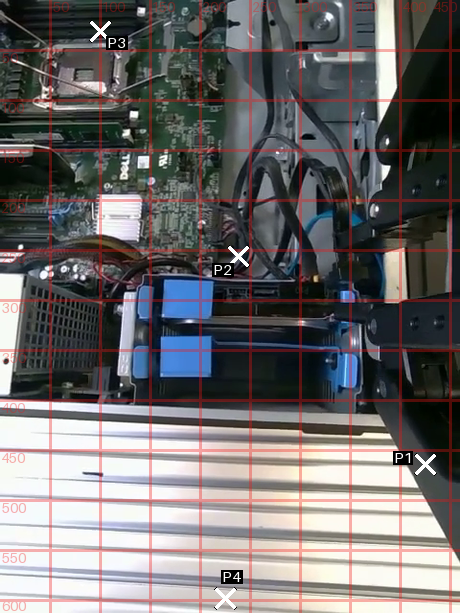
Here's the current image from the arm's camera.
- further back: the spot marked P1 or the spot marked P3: The spot marked P3.
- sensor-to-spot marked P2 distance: 0.34 m.
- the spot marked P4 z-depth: 0.31 m.
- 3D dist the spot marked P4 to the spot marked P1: 0.31 m.
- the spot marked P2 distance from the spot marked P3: 0.27 m.
